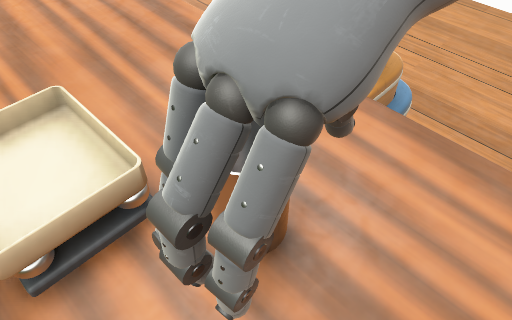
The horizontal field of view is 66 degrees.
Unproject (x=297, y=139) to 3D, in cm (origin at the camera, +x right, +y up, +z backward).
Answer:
(1.2, 0.6, -11.6)

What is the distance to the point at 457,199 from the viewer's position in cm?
36.0

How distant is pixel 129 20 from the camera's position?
0.588 m

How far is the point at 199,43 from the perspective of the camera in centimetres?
13.2

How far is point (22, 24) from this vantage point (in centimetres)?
58.2

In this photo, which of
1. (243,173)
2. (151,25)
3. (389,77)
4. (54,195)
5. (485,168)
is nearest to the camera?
(243,173)

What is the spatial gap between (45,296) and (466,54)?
211.6 centimetres

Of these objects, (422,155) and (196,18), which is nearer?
(422,155)

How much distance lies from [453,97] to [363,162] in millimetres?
1537

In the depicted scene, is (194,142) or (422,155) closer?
(194,142)

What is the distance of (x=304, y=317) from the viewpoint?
0.288m

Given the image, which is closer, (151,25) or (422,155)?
(422,155)

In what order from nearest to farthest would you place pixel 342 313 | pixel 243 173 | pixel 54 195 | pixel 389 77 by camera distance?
1. pixel 243 173
2. pixel 342 313
3. pixel 54 195
4. pixel 389 77

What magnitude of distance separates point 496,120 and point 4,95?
67.57 inches

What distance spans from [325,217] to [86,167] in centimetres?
21.6

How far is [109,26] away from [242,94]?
53.3 centimetres

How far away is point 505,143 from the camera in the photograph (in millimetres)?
1512

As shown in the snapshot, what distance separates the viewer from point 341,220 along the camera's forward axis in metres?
0.345

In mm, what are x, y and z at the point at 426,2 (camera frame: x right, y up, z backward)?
(51, 48, -118)

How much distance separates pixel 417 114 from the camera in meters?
1.630

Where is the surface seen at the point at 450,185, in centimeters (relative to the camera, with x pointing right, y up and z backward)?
(18.5, -2.4, -37.1)

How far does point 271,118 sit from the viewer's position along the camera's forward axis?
0.383 ft

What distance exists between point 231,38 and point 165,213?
0.064 meters
